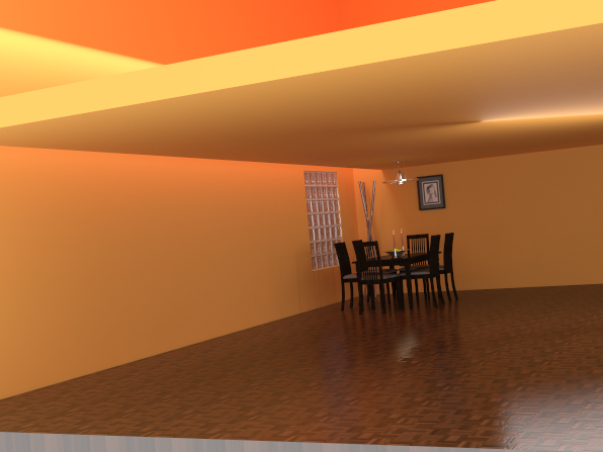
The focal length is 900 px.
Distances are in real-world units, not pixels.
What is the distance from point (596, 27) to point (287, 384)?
3.08 metres

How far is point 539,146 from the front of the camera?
1051cm

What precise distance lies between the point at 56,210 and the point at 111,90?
2.47 meters

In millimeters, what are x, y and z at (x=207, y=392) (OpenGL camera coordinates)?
(-605, -1079, -5764)

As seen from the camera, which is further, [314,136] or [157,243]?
[157,243]

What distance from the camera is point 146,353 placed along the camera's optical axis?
7.77 m

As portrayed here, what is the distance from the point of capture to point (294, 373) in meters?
6.26

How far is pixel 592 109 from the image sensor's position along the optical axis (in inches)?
274

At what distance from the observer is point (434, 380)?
18.3 ft

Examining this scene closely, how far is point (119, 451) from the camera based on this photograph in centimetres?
467

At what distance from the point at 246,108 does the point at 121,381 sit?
8.20 ft

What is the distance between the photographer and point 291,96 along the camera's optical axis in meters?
4.81

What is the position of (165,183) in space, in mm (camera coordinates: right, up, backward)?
(-1261, 393, -8262)

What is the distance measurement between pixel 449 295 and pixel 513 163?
86.3 inches

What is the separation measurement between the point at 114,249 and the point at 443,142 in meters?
3.33

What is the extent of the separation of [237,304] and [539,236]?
441 centimetres

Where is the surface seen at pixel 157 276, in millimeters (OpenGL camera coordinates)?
(-1298, -455, -8016)

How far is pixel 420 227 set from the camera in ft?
40.2

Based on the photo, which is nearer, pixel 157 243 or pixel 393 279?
pixel 157 243

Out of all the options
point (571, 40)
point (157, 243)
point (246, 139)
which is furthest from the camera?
point (157, 243)

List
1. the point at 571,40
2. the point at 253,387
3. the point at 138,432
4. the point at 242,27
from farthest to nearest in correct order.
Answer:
the point at 242,27, the point at 253,387, the point at 138,432, the point at 571,40

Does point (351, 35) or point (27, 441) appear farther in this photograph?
point (27, 441)

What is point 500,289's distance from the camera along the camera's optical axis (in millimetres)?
11658
